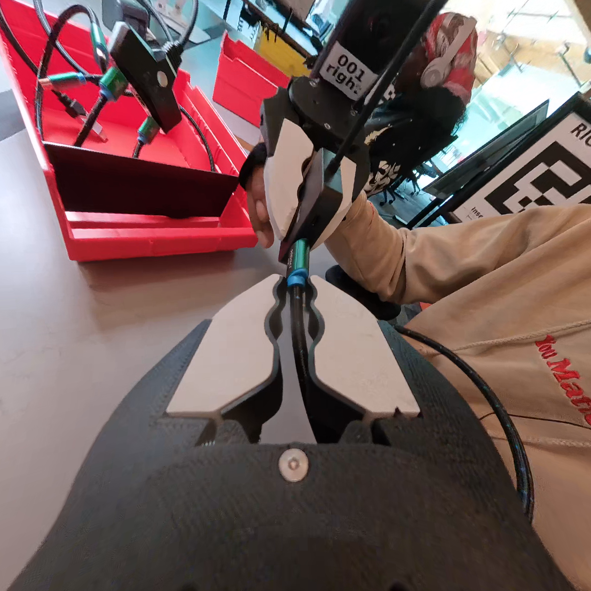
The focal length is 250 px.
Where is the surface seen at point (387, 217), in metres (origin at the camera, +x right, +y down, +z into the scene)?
(1.179, -1.001, 3.193)

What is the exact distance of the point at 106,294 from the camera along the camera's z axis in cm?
24.4

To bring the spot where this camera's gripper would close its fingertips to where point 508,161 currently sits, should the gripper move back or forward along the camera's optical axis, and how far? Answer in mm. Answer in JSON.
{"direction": "forward", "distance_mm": 435}

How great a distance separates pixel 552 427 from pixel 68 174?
0.537 m

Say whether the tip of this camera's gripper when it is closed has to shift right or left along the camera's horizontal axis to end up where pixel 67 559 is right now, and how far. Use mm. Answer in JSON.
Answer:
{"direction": "left", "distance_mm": 35}

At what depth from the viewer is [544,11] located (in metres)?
3.842

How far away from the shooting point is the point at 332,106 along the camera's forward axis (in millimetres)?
204

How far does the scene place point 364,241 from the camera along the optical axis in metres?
0.382

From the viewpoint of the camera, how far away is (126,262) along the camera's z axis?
10.77 inches

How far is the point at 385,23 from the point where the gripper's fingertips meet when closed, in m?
0.172

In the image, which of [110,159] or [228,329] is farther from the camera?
[110,159]

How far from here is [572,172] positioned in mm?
520

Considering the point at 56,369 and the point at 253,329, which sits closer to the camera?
the point at 253,329

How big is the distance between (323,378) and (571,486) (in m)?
0.330

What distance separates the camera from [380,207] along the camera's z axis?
3.273 metres

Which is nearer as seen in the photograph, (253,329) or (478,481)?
(478,481)

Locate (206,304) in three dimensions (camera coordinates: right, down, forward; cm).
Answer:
(-10.7, 1.1, 29.7)

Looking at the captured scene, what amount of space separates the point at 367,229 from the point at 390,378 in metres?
0.334

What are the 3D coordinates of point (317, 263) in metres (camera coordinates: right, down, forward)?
(0.041, -0.059, 0.467)

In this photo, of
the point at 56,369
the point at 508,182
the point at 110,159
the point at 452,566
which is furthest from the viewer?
the point at 508,182

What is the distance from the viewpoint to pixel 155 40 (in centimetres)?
62.1

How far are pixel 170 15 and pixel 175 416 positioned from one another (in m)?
1.220

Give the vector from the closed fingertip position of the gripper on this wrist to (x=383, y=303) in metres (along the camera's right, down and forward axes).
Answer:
(0.170, 0.024, 0.333)

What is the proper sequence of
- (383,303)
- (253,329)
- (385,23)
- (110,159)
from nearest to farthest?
1. (253,329)
2. (385,23)
3. (110,159)
4. (383,303)

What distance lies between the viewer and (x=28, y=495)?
0.508 feet

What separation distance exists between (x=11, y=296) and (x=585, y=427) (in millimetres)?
529

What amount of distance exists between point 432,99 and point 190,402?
3.910ft
